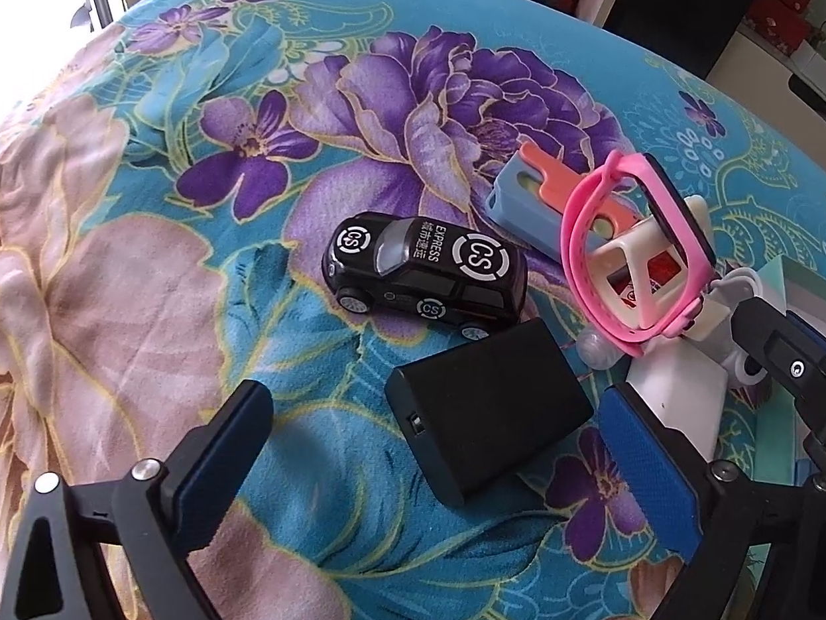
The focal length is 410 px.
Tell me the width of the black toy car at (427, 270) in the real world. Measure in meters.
around 0.033 m
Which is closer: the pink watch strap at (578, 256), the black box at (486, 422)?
the black box
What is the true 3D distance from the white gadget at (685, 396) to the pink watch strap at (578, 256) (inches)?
around 2.6 in
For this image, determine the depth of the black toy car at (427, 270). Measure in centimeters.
around 12.7 cm
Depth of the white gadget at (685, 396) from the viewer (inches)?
around 4.7 in
